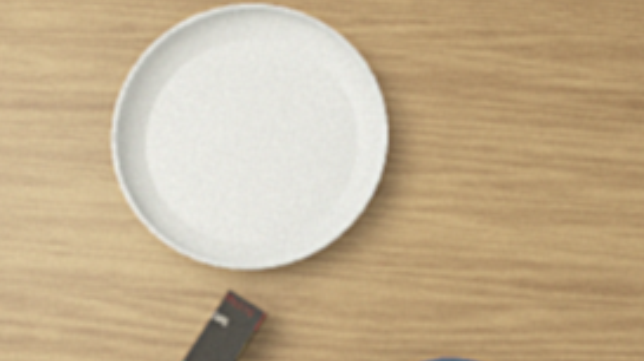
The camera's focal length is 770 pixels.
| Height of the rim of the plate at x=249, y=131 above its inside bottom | 2.8 centimeters |
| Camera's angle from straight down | 13° |
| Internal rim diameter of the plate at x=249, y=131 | 26.8 centimeters |
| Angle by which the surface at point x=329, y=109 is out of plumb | 90° |
